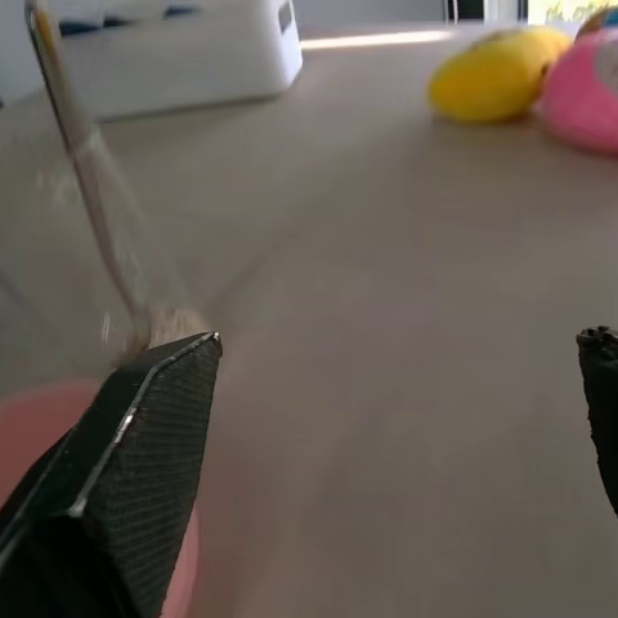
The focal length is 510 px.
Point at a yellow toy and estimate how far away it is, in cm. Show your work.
Location: (492, 83)
Edges: (481, 40), (526, 111)
Apparent span = sqrt((526 - 481)**2 + (111 - 40)**2) = 84 px
Real span ~ 5.3 cm
Depth = focal length * real span / apparent span = 510 * 5.3 / 84 = 32.2 cm
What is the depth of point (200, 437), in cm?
8.8
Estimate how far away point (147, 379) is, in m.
0.07
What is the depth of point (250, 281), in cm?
27.5
